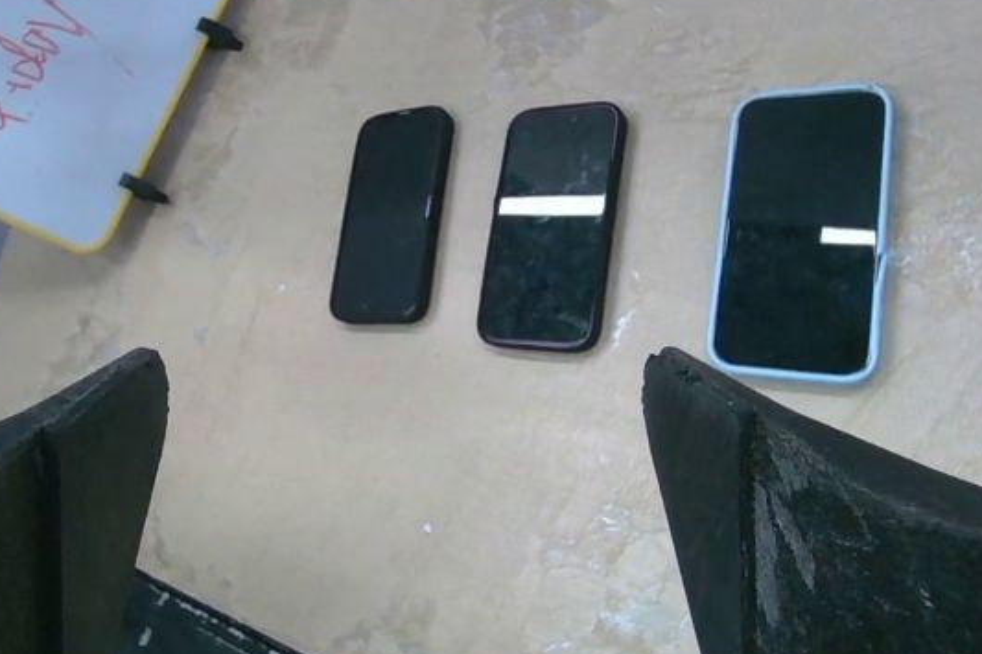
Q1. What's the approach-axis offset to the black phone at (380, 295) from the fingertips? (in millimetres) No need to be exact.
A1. 236 mm

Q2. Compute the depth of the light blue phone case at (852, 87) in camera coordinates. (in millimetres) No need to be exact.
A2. 397 mm

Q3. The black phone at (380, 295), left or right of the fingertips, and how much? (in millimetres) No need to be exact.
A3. 21 mm left

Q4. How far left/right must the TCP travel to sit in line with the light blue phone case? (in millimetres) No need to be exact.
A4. 220 mm right

